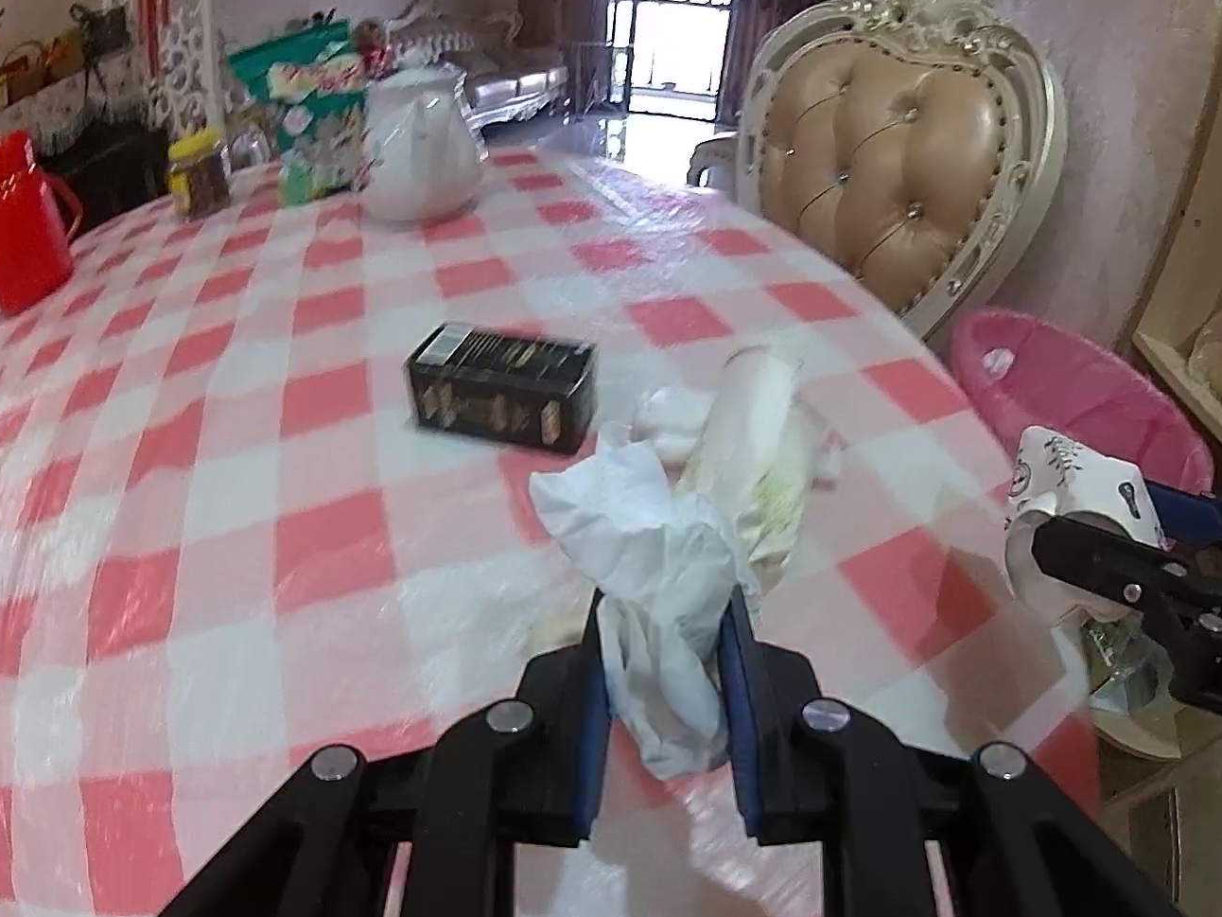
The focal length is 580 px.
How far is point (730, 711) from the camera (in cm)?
9.0
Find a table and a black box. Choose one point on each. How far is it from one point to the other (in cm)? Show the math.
Table: pixel (198, 429), depth: about 25.6 cm
Black box: pixel (502, 396), depth: about 25.0 cm
Difference in the image plane: about 20.0 cm
Depth difference = 25.6 - 25.0 = 0.6 cm
Distance = sqrt(difference in the image plane^2 + depth difference^2) = sqrt(20.0^2 + 0.6^2) = 20.0 cm
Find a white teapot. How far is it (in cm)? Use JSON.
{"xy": [420, 149], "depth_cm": 40.7}
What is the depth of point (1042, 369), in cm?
45.0
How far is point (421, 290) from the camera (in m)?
0.381
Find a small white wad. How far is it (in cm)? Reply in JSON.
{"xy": [672, 414], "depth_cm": 25.7}
